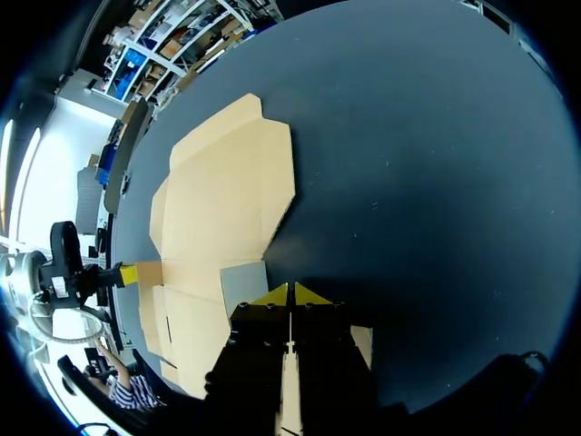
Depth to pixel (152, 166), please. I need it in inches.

About 13.0 in from the camera.

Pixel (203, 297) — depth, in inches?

About 6.7 in from the camera.

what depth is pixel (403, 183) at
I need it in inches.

Somewhere near 4.0 in.

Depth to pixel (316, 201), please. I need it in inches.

Approximately 5.1 in.

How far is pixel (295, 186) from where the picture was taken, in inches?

The camera is 5.5 in from pixel (295, 186).

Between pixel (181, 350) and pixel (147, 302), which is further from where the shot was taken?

pixel (147, 302)

